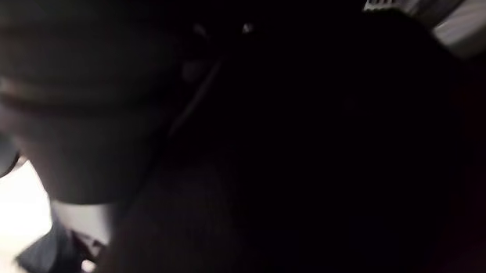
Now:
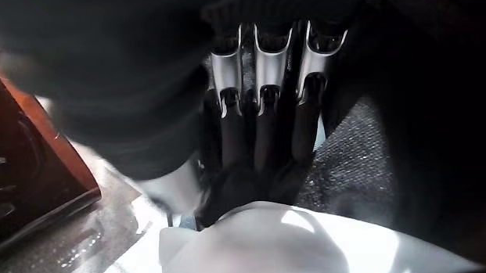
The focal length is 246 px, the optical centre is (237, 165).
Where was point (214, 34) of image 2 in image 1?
on the gripper
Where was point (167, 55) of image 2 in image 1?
on the gripper
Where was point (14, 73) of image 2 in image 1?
on the gripper
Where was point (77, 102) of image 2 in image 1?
on the gripper
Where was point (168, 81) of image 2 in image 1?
on the gripper
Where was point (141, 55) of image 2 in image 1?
on the gripper
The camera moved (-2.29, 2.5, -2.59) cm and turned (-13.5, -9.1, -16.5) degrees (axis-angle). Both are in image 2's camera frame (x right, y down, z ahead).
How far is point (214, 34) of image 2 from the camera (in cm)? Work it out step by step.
Same point in image 1: it moves with the camera, so can't triangulate
Depth by eye ≈ 6.4 cm
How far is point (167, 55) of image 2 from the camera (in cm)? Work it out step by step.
Same point in image 1: it moves with the camera, so can't triangulate
Depth by eye ≈ 5.7 cm
